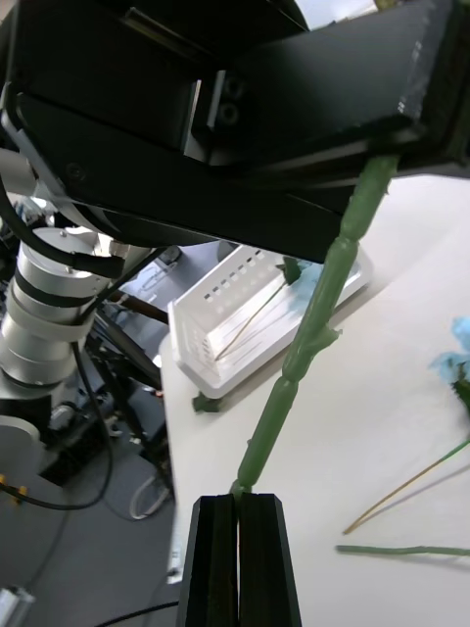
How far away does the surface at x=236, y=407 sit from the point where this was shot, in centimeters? 67.5 centimeters
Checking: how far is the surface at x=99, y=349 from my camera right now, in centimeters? 110.9 centimeters
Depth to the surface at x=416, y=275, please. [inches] 23.8 inches
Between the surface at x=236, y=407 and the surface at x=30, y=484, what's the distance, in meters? 2.784 meters
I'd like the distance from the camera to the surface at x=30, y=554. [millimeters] 2179 millimeters
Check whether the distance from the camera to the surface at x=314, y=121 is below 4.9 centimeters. nope
